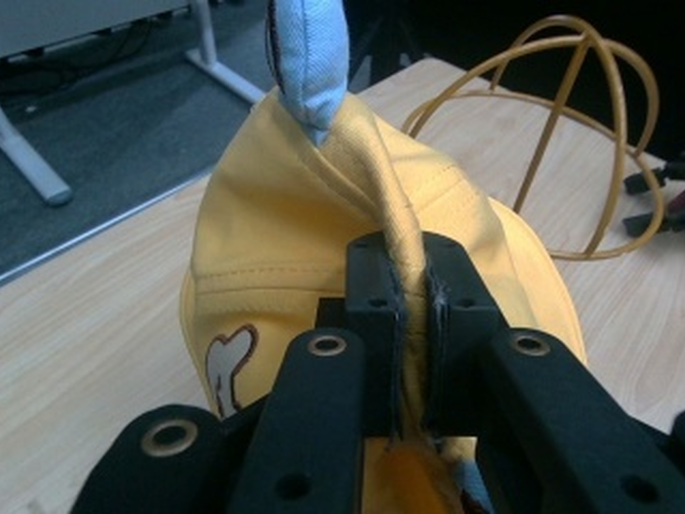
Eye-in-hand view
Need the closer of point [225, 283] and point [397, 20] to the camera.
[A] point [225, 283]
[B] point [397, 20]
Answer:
[A] point [225, 283]
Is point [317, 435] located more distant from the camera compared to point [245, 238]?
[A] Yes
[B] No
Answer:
[B] No
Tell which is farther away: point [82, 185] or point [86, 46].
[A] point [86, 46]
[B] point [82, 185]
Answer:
[A] point [86, 46]
